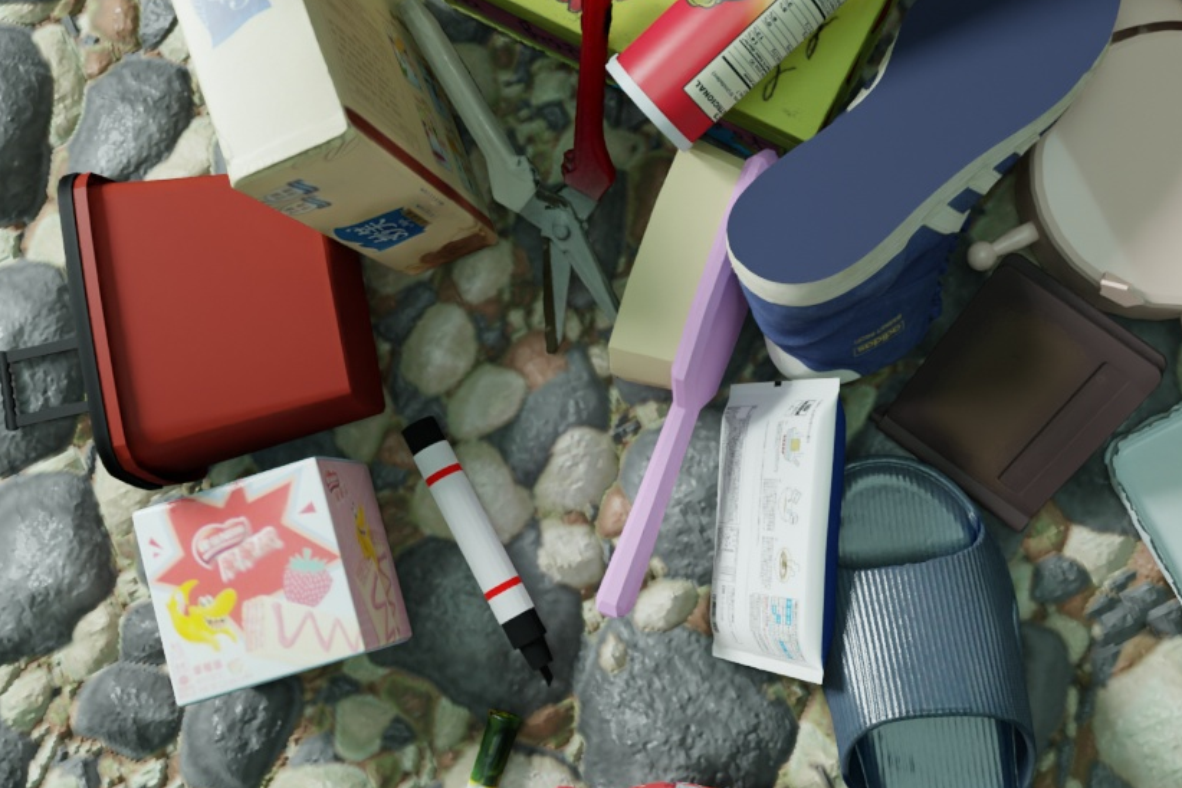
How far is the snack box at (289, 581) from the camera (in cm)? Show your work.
Opposite edges: (151, 603), (388, 538)
Actual size ≈ 11.8 cm
Apparent size = sqrt((388 - 151)^2 + (603 - 538)^2) = 246 px
Focal length ≈ 1320 px
Depth = focal length * actual size / apparent size = 1320 * 11.8 / 246 = 63.3 cm
